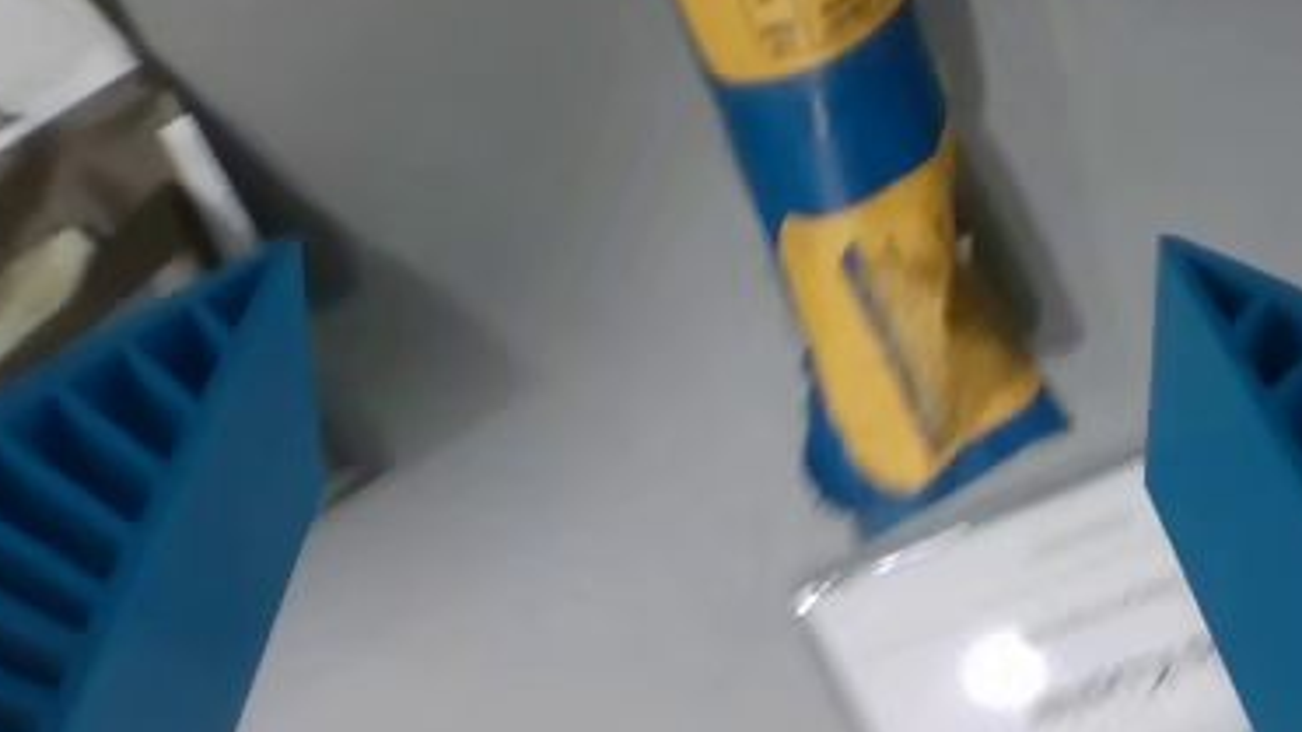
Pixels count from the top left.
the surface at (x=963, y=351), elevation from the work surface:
28 millimeters.
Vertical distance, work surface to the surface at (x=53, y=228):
0 millimeters.
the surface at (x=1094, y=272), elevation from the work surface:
0 millimeters.
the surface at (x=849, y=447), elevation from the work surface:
27 millimeters.
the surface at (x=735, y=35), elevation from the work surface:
30 millimeters.
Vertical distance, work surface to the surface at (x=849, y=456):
26 millimeters.
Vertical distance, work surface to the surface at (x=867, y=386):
30 millimeters.
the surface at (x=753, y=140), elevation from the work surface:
26 millimeters.
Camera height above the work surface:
309 millimeters.
